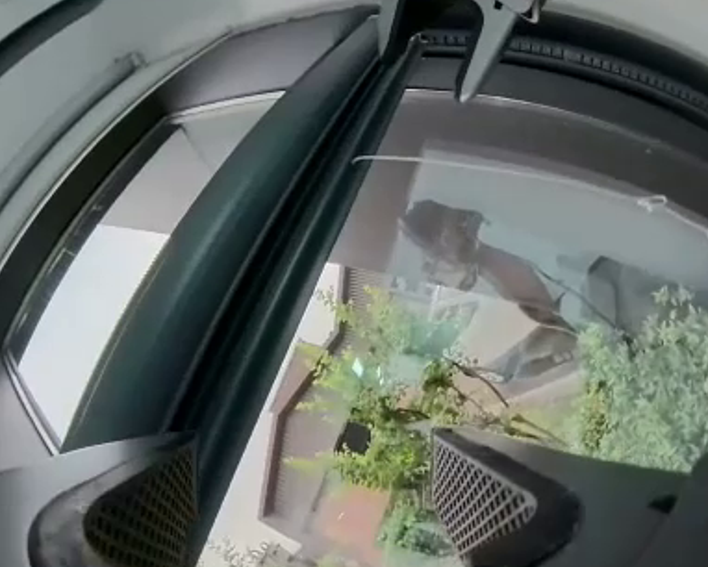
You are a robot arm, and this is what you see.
The camera's distance to pixel column 223, row 93 comes out to 0.53 metres.
Looking through the camera, pixel column 493, row 104 is about 0.35 metres away.
From where the picture was taken, pixel column 416, row 71 is about 0.36 metres away.
The depth gap between pixel column 493, row 62 and the farther pixel column 184, row 97 is 0.37 metres.
The estimated distance from pixel column 493, row 62 to pixel column 451, row 495 is 0.28 metres.
From pixel column 493, row 104 to pixel column 184, row 97 it is 0.68 metres.
Pixel column 132, row 156 lies at roughly 0.56 metres from the camera.
Pixel column 451, row 495 has a depth from the camera of 0.08 metres.
